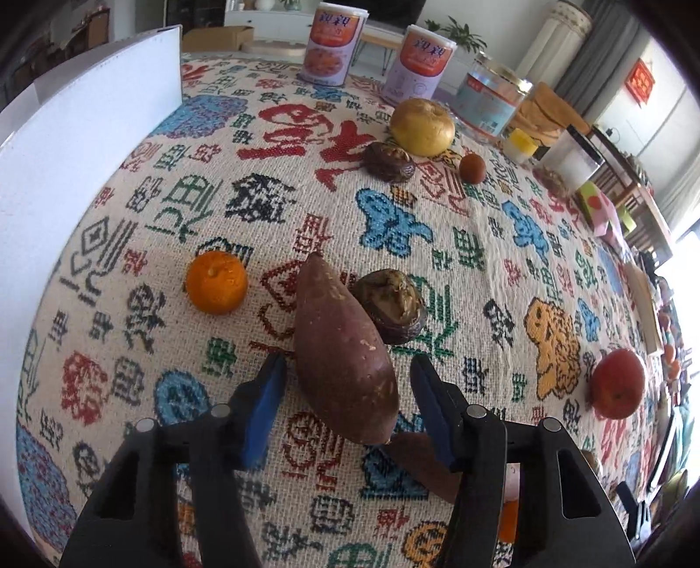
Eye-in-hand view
[request] From this vantage point, how far off is the spot at pixel <200, 364>? Use a full sentence.
[reply] Along the camera's viewing axis, the spot at pixel <200, 364> is 11.5 cm out.
[request] Depth check: which is nearer the camera, the spot at pixel <254, 218> or the spot at pixel <160, 348>? Use a full sentence.
[reply] Looking at the spot at pixel <254, 218> and the spot at pixel <160, 348>, what sits nearer the lens is the spot at pixel <160, 348>.
[request] Estimate the camera's range to the spot at pixel <521, 208>. Use a full sentence.
[reply] Relative to the camera, the spot at pixel <521, 208> sits at a depth of 25.8 cm.
